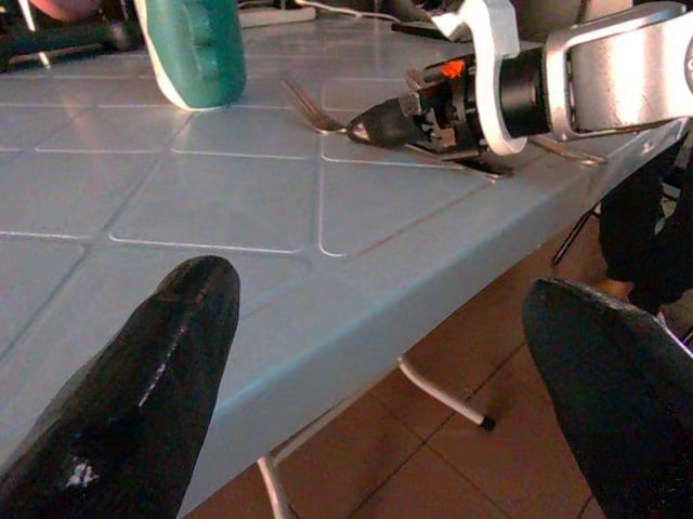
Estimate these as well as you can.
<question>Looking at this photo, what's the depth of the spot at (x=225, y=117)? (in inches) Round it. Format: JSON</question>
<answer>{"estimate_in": 14}</answer>
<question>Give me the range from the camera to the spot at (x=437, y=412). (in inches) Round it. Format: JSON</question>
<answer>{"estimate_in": 37}</answer>
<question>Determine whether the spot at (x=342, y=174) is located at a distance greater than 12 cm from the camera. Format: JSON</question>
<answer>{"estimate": true}</answer>
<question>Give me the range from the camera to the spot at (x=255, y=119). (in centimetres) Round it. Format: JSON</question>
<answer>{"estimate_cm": 35}</answer>
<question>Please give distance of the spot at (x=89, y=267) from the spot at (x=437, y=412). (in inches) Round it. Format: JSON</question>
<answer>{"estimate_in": 34}</answer>
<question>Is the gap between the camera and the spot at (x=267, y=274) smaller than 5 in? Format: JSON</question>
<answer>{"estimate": false}</answer>
